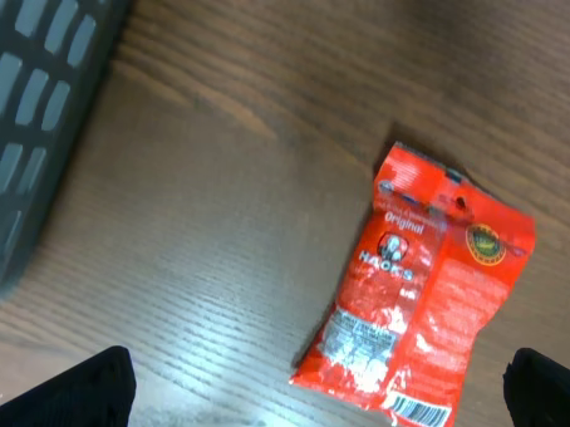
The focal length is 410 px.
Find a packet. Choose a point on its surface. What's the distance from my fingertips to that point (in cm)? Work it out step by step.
Where the fingertips would meet: at (312, 371), depth ~ 9.5 cm
Packet: at (446, 243), depth ~ 24.4 cm
Ahead = object depth - fingertip depth = 24.4 - 9.5 = 14.9 cm
Right of the fingertips ~ 7.9 cm
Down from the fingertips ~ -2.4 cm
Distance = sqrt(ahead**2 + right**2 + down**2) = sqrt(14.9**2 + 7.9**2 + (-2.4)**2) = 17.0 cm
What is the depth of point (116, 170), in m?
0.266
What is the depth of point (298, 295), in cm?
27.5
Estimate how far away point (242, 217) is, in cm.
27.1
